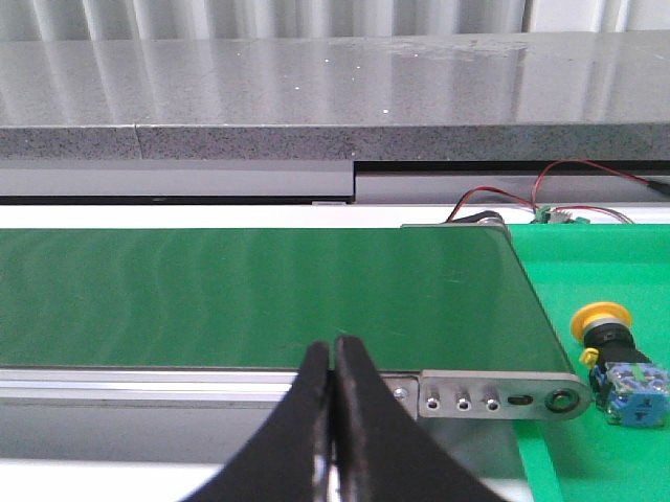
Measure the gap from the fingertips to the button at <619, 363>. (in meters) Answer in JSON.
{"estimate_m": 0.261}
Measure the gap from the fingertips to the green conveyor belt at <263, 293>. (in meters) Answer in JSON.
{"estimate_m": 0.208}
